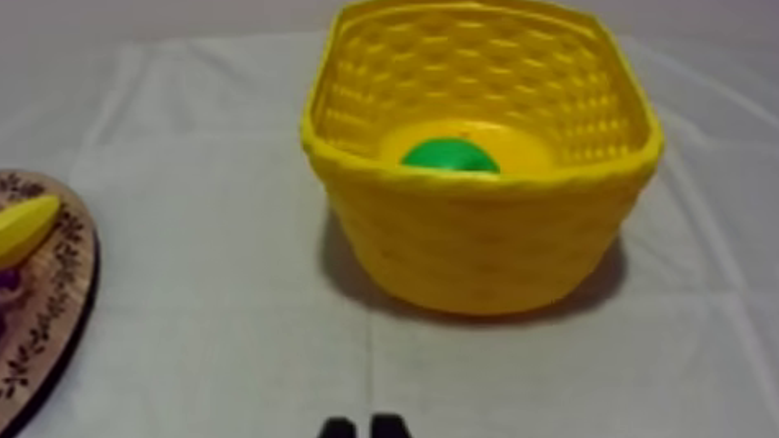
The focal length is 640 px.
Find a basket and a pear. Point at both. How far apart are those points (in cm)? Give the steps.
Basket: at (491, 245), depth ~ 28.9 cm
Pear: at (450, 151), depth ~ 35.4 cm
Gap across the image ~ 5.9 cm
Depth gap = 35.4 - 28.9 = 6.5 cm
Total distance = sqrt(gap across the image**2 + depth gap**2) = sqrt(5.9**2 + 6.5**2) = 8.8 cm
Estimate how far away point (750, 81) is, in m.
0.53
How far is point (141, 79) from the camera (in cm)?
54.7
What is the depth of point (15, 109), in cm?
53.2
